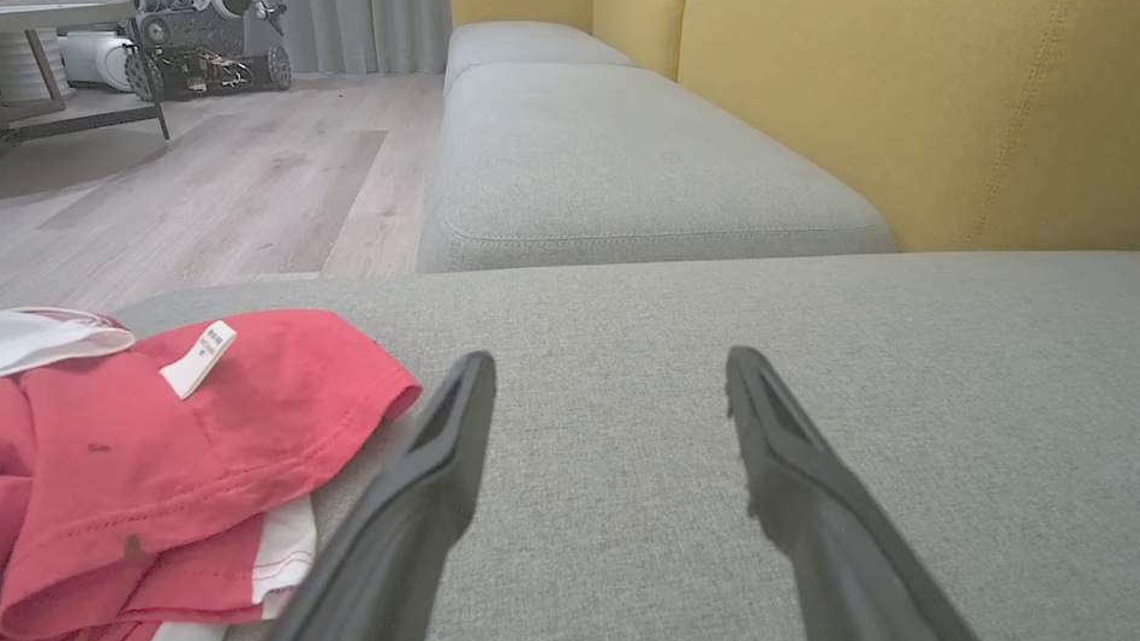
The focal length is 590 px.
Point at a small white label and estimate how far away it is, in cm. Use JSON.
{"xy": [187, 371], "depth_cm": 22.8}
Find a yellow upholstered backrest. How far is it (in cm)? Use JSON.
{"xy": [983, 54], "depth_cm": 61.9}
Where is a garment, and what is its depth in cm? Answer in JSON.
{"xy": [59, 521], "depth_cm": 17.0}
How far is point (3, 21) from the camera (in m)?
1.339
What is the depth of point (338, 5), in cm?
319.9
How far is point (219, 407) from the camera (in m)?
0.223
